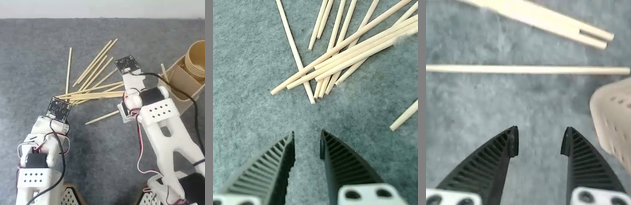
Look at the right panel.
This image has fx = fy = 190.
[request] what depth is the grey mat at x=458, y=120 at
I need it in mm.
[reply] About 203 millimeters from the camera.
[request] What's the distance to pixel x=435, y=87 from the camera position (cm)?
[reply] Maybe 19.5 centimeters.
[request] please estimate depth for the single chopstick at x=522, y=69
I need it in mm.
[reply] Depth: 192 millimeters.
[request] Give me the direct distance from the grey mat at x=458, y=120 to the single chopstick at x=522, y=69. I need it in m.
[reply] roughly 0.085 meters
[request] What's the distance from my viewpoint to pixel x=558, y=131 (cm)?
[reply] About 20.4 centimeters.
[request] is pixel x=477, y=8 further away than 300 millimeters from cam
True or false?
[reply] False
